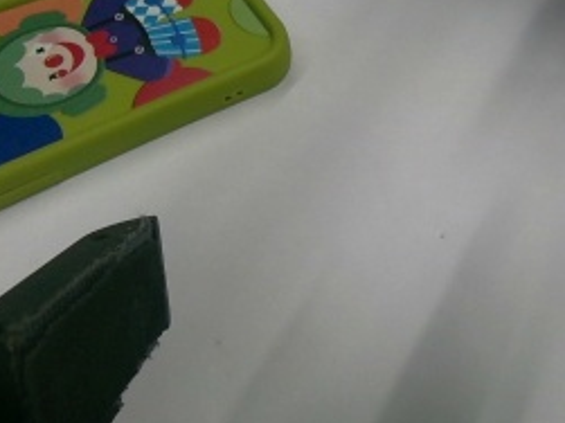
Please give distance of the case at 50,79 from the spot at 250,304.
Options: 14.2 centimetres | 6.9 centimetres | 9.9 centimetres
9.9 centimetres
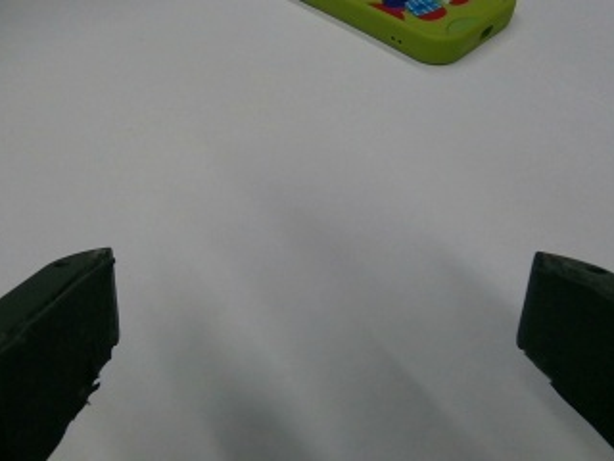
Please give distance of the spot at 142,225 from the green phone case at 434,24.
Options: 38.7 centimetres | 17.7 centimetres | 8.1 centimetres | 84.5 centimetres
17.7 centimetres
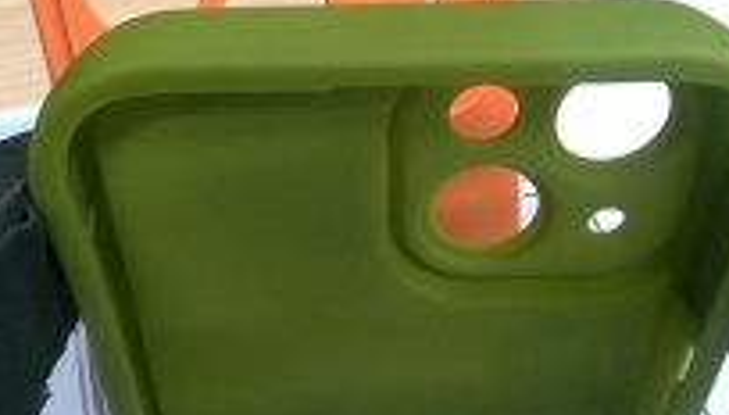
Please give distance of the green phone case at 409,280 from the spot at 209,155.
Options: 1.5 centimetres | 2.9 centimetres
2.9 centimetres
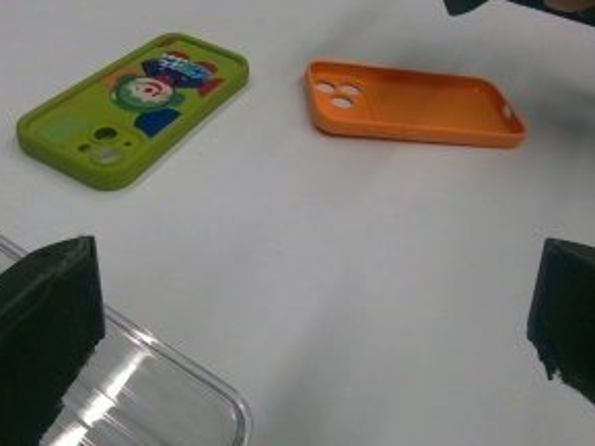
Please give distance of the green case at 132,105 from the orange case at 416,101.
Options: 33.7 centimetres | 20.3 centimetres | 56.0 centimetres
20.3 centimetres
